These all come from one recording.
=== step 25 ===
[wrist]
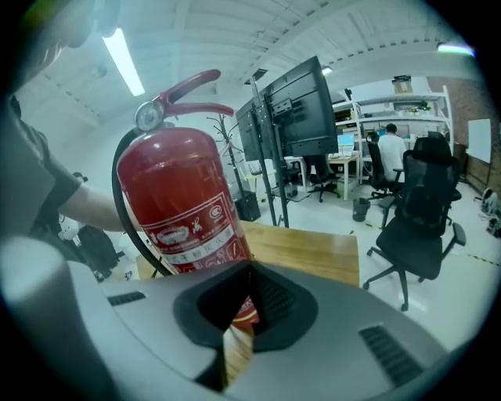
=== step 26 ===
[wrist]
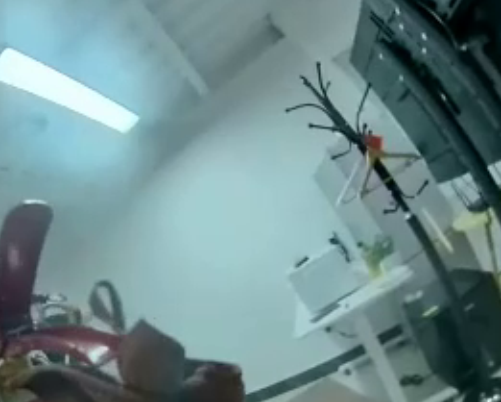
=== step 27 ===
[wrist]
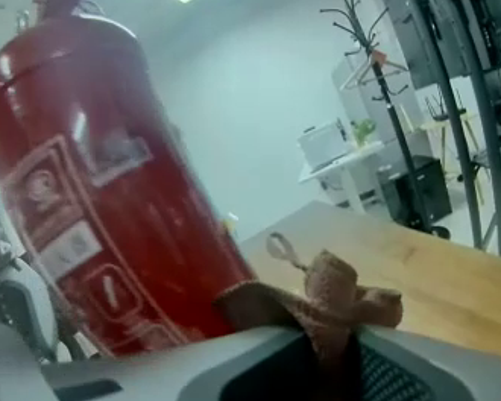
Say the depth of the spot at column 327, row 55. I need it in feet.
6.8 feet
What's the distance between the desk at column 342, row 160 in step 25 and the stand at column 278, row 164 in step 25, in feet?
4.7 feet
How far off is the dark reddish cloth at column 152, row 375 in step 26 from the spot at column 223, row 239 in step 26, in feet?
8.2 feet
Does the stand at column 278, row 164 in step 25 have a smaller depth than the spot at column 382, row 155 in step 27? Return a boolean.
true
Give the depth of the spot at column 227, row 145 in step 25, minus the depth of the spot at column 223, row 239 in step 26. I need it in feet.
-3.9 feet
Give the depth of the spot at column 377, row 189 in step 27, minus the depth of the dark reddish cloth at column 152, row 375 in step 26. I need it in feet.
5.9 feet
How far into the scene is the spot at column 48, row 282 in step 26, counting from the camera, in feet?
9.4 feet
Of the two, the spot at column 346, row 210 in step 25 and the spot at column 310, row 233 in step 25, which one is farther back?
the spot at column 346, row 210 in step 25
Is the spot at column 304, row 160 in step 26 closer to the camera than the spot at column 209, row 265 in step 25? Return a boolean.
false
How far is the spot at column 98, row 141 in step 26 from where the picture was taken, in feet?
8.3 feet
